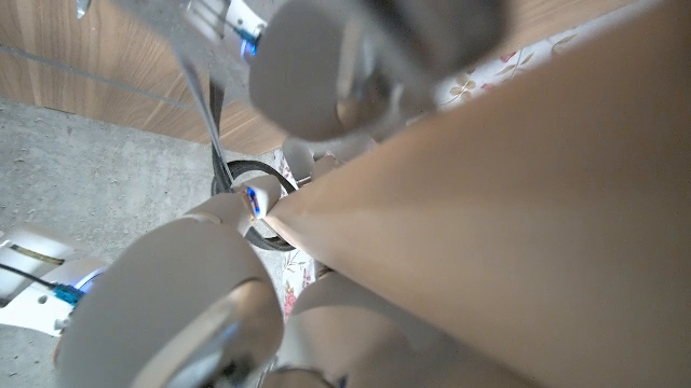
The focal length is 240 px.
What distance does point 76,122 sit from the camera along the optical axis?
1.847 feet

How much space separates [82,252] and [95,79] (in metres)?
0.333

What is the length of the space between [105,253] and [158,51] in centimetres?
48.5

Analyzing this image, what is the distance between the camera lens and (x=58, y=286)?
0.242 meters

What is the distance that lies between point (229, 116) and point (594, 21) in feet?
2.225

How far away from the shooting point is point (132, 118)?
58.4 centimetres

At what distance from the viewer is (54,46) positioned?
359 mm

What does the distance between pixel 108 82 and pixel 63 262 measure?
34.7cm

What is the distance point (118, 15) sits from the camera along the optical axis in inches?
12.15

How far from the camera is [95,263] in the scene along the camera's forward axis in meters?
0.275

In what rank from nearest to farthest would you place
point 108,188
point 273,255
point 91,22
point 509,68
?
point 91,22 → point 509,68 → point 108,188 → point 273,255

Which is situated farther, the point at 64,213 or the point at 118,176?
the point at 118,176

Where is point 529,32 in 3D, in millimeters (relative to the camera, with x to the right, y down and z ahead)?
(280, -227, 355)

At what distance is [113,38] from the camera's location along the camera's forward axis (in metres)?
0.345

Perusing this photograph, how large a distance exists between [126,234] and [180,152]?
0.808 ft

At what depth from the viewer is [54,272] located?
25.2cm

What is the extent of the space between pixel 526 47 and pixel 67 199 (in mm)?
953

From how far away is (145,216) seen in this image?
2.106 feet

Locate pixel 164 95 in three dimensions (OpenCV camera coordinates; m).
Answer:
(-0.358, -0.197, 0.490)

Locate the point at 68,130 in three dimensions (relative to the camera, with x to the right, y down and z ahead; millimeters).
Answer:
(-626, -147, 554)

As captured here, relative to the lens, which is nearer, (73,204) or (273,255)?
(73,204)

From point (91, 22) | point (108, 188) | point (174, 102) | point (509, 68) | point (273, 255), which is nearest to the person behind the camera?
point (91, 22)
